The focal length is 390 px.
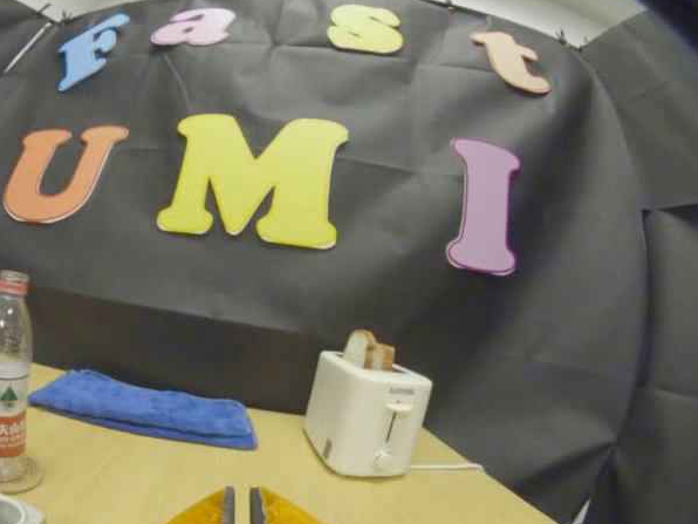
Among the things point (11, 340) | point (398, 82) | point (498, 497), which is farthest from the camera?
point (398, 82)

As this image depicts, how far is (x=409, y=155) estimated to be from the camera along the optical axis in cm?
76.0

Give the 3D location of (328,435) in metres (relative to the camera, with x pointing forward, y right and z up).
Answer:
(0.491, -0.018, -0.270)

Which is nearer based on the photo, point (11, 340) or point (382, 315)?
point (11, 340)

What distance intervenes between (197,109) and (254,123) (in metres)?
0.149

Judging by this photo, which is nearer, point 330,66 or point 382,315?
point 382,315

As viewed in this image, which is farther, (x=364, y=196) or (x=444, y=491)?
(x=364, y=196)

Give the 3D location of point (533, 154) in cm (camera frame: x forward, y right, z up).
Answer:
(74.5, 41.1, 28.1)

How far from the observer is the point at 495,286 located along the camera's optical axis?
2.320 feet

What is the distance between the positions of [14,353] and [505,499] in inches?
24.69

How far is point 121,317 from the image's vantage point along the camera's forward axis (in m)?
0.680

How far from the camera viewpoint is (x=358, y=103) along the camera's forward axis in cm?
79.3

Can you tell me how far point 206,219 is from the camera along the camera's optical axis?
733mm

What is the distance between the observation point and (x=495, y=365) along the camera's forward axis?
27.27 inches

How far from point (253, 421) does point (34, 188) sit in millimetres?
818

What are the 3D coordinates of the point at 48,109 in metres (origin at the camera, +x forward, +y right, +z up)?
(0.763, -0.746, 0.554)

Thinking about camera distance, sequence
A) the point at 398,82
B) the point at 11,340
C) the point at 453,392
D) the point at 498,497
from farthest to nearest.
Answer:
the point at 398,82 > the point at 453,392 > the point at 498,497 > the point at 11,340

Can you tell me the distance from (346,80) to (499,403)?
82.4cm

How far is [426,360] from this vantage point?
27.55 inches

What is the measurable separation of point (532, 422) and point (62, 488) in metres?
0.804

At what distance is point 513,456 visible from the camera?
658 mm

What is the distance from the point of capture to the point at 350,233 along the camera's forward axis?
72.8 centimetres

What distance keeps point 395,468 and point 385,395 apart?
123 millimetres
